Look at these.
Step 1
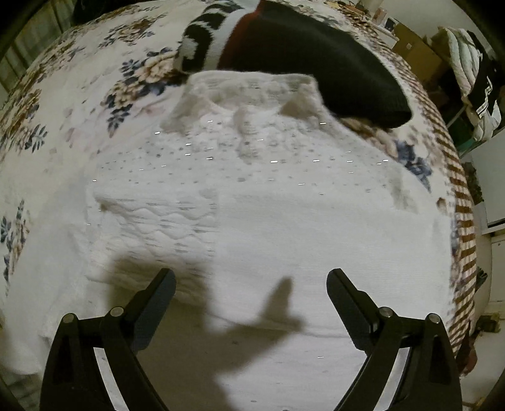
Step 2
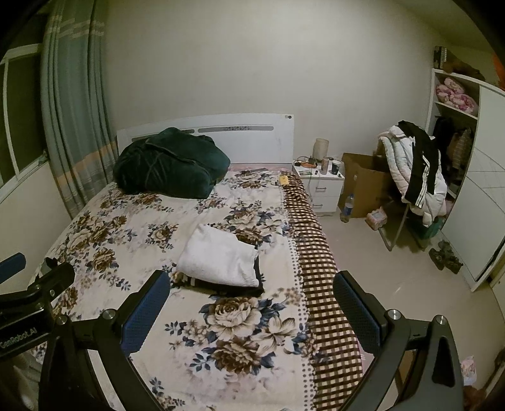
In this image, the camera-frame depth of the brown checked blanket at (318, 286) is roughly 704 millimetres.
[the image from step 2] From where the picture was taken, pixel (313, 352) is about 483 millimetres away.
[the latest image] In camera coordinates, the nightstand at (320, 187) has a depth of 1718 millimetres.
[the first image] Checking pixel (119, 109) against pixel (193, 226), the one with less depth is pixel (193, 226).
